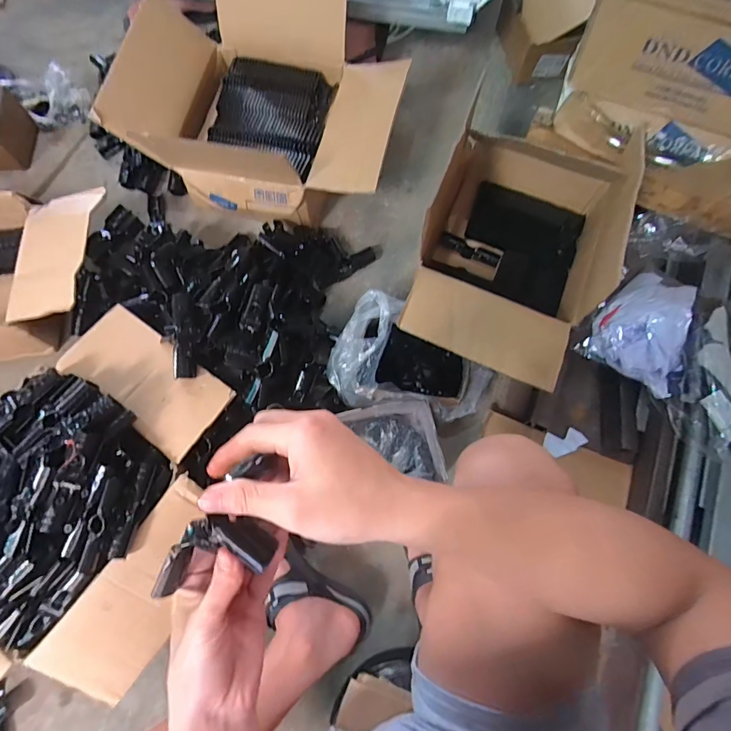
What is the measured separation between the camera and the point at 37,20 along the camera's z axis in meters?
1.102

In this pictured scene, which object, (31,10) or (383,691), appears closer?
(383,691)

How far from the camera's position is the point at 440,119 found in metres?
0.969

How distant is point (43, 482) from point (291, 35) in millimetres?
897

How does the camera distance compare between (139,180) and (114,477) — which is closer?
(114,477)

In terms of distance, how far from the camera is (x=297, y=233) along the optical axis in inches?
33.60

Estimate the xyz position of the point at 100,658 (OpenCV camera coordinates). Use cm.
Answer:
(-36.2, 40.1, 58.6)

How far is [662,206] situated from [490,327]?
45.5cm

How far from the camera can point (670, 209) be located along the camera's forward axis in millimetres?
803

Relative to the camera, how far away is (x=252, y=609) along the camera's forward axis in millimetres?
355

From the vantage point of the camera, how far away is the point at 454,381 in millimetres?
790

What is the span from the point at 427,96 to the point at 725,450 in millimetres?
920

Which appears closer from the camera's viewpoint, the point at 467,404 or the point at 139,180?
the point at 467,404

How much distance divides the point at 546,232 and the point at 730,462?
0.493 m

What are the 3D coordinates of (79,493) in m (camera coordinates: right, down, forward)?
(-0.379, 0.169, 0.568)

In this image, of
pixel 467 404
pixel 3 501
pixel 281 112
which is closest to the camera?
pixel 3 501

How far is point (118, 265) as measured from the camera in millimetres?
859

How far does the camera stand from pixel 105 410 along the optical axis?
0.593m

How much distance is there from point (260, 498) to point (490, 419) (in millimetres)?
566

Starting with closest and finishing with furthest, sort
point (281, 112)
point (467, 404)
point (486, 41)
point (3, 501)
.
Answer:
point (3, 501), point (467, 404), point (281, 112), point (486, 41)

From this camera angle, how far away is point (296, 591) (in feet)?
2.075

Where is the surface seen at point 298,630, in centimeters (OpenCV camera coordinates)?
(-9.2, 36.4, 59.0)

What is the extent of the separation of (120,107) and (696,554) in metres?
0.988
